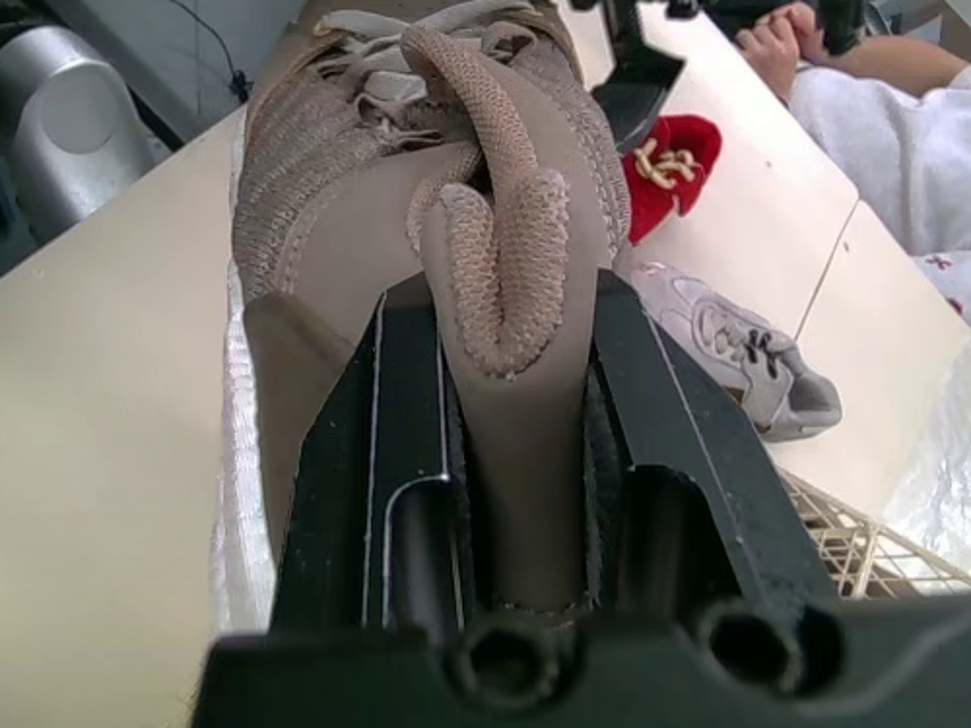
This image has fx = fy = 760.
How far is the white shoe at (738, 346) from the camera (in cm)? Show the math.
Actual size ≈ 13.8 cm
Edges: (662, 264), (816, 431)
Size in the image = √((816 - 662)² + (431 - 264)²) = 227 px
Depth = focal length · actual size / size in the image = 760 · 13.8 / 227 = 46.2 cm
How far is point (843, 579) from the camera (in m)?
0.270
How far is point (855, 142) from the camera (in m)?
0.893
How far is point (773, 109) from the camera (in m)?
0.681
